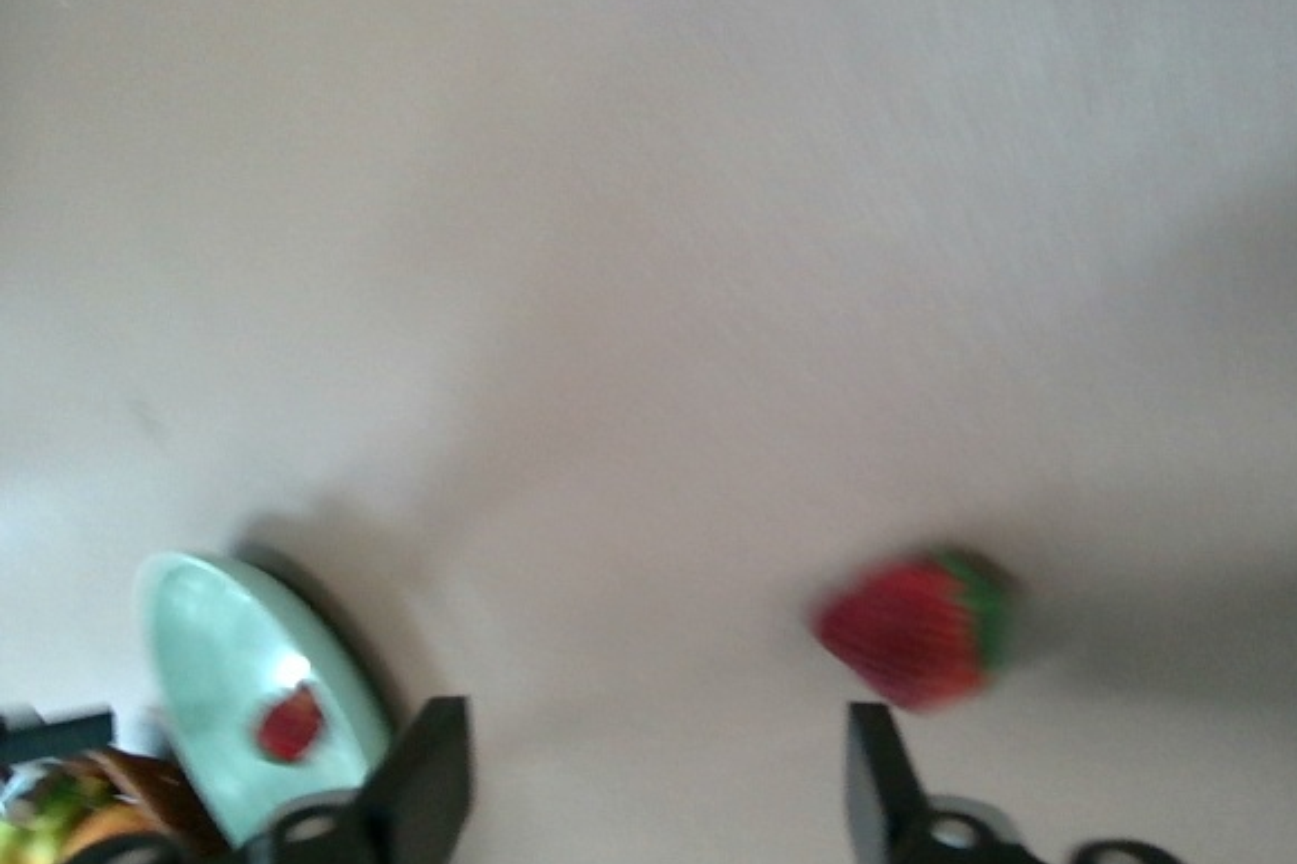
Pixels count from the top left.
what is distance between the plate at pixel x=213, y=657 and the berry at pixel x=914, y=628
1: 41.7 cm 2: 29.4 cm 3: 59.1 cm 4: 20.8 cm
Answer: 1
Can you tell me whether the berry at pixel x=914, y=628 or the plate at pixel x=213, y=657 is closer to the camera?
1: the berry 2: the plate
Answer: 1
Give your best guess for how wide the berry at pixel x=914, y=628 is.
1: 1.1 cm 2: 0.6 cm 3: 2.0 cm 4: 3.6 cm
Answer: 4
